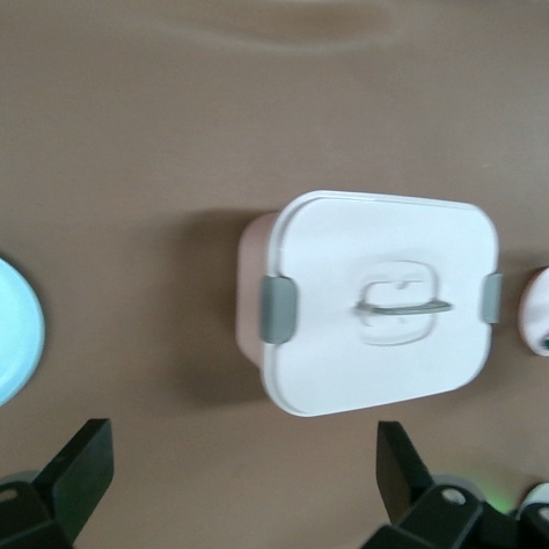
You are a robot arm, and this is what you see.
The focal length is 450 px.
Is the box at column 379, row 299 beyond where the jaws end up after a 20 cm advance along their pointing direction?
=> yep
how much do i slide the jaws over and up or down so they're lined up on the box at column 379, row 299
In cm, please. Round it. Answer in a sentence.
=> The offset is 13 cm to the right and 1 cm up.
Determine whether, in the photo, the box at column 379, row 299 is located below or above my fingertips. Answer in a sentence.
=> In the photo, the box at column 379, row 299 is above the fingertips.
